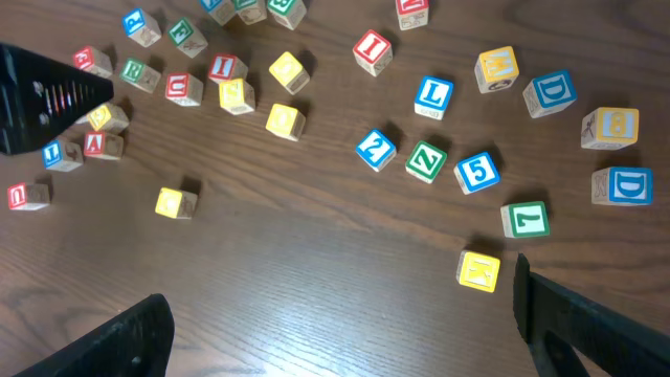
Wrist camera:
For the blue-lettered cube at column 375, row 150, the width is three centimetres.
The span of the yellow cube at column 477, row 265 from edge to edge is three centimetres.
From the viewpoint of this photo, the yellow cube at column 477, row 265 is thirty centimetres away.
